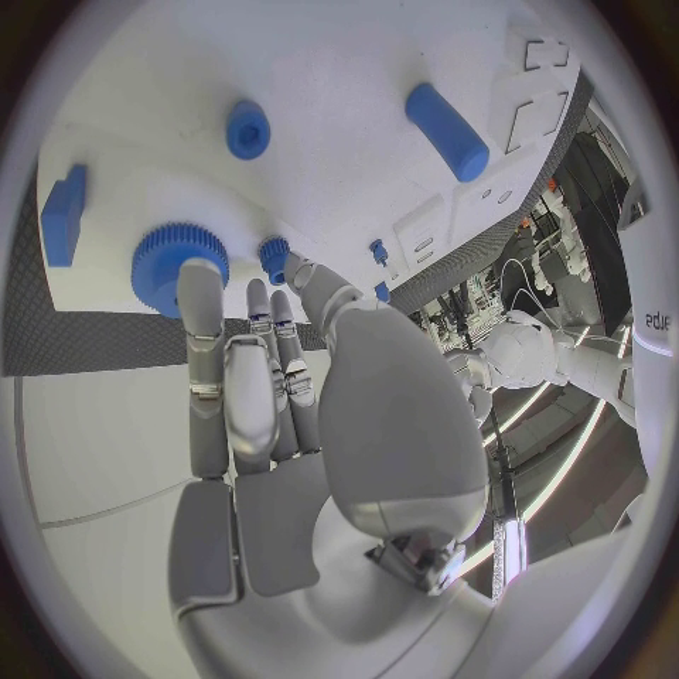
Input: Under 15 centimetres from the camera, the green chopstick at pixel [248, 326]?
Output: This photo doesn't show any green chopstick.
